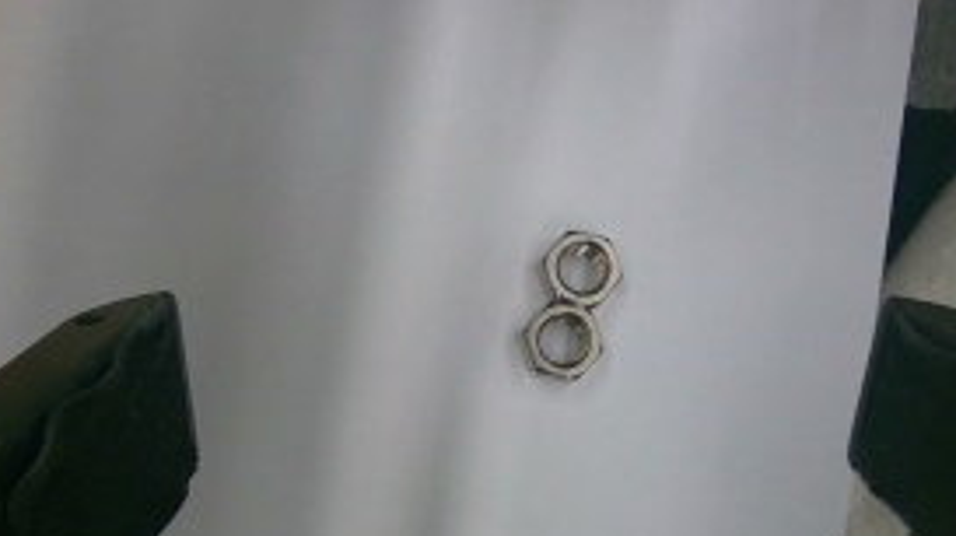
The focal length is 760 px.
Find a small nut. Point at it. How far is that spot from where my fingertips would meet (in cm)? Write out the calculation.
Where the fingertips would meet: at (503, 328), depth ≈ 10.8 cm
Small nut: at (569, 359), depth ≈ 22.7 cm
Ahead = object depth - fingertip depth = 22.7 - 10.8 = 11.9 cm
Right of the fingertips ≈ 2.5 cm
Down from the fingertips ≈ 0.4 cm
Straight-line distance = √(ahead² + right² + down²) = √(11.9² + 2.5² + 0.4²) = 12.2 cm
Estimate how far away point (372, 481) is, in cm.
22.4
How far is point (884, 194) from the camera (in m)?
0.233
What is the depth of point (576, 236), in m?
0.219
